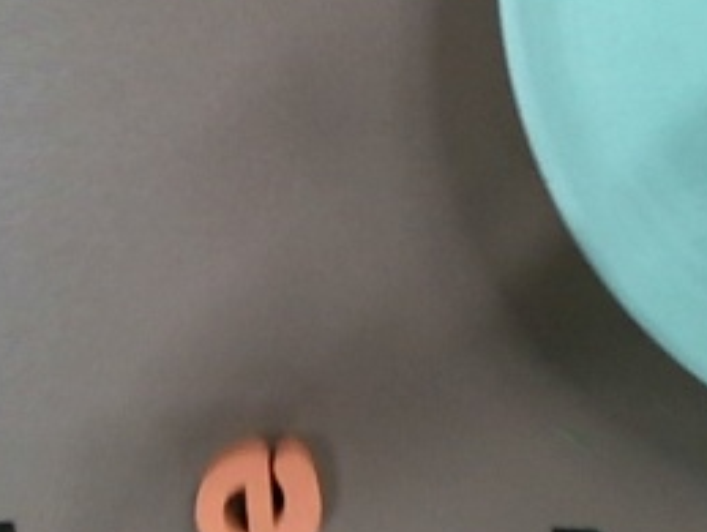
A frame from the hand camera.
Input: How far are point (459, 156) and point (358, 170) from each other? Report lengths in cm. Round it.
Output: roughly 2 cm
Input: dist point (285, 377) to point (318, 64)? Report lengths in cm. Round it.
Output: roughly 7 cm
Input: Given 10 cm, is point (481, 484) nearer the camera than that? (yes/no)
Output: no
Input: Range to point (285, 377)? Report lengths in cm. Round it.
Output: roughly 22 cm
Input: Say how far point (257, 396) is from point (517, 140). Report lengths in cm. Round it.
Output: roughly 8 cm
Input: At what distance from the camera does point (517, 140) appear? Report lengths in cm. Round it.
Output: roughly 22 cm
